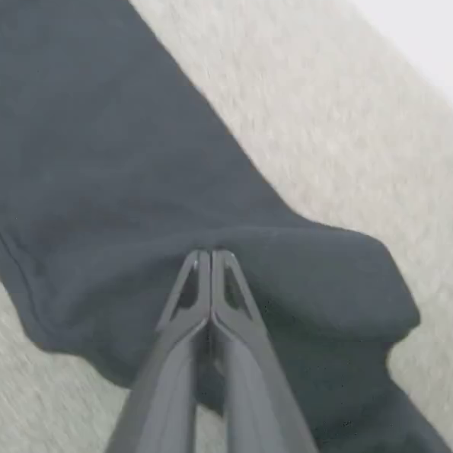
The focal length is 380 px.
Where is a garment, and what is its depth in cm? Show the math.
Location: (113, 182)
Edge pixels: (72, 353), (254, 168)
Span in pixels = √((254 − 72)² + (353 − 168)²) = 260 px
True span ≈ 9.9 cm
Depth = focal length × true span / span in pixels = 380 × 9.9 / 260 = 14.5 cm
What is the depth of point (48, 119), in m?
0.150
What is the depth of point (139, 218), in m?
0.143
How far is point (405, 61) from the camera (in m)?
0.216
